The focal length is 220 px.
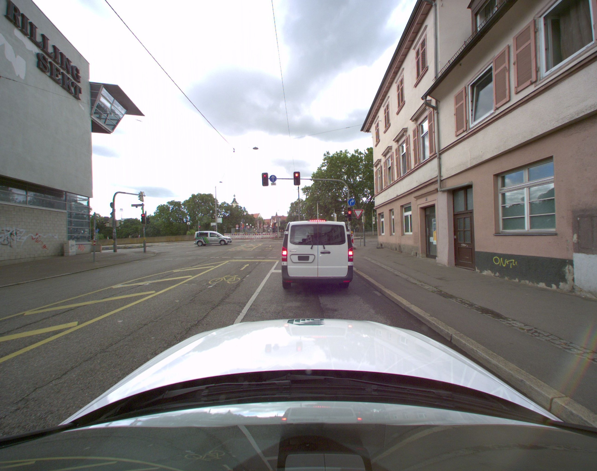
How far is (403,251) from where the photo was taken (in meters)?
13.0

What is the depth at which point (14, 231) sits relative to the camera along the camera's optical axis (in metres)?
13.8

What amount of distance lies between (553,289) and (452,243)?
3.77 m

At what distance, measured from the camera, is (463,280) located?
6.78 m

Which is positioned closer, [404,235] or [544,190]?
[544,190]

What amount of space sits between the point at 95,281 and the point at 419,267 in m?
12.3

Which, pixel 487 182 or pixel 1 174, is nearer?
pixel 487 182

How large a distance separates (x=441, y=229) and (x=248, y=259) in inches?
399

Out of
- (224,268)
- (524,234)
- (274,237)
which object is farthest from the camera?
(274,237)

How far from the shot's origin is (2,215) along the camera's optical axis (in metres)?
13.2

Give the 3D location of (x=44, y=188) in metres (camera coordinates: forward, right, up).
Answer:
(14.72, -17.00, 2.99)

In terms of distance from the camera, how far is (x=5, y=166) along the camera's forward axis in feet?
40.2

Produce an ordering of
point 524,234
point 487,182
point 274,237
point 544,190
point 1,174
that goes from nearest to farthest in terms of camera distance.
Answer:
point 544,190, point 524,234, point 487,182, point 1,174, point 274,237

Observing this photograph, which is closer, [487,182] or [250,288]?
[250,288]

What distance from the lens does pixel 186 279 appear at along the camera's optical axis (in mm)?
7729

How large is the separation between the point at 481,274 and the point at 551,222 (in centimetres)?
245

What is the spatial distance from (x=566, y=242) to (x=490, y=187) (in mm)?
2494

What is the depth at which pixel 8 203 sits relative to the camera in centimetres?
1350

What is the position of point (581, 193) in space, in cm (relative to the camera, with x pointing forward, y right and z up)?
(473, 591, 84)

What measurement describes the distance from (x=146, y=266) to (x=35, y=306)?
6.47 metres

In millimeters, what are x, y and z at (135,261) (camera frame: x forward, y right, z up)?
(14201, -10657, -1718)

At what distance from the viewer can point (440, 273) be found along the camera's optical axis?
319 inches

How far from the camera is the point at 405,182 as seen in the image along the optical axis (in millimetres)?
12426
